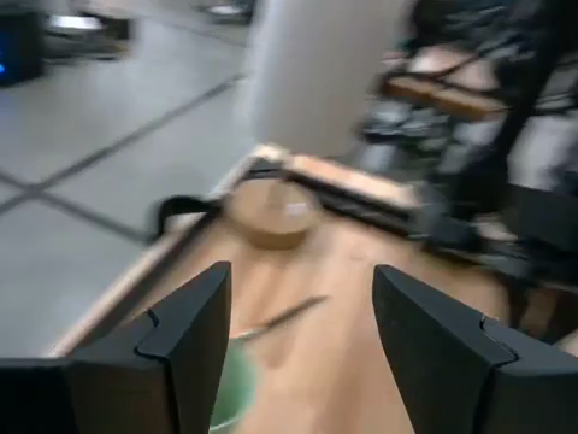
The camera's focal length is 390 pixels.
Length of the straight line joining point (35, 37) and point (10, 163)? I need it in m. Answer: 1.322 meters.
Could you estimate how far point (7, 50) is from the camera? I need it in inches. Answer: 105.2 inches.
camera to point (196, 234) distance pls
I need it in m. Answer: 0.572 meters.
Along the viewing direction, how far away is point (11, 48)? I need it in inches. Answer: 105.9 inches.
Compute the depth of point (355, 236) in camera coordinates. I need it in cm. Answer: 66.2 centimeters.
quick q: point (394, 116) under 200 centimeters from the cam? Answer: Nope.
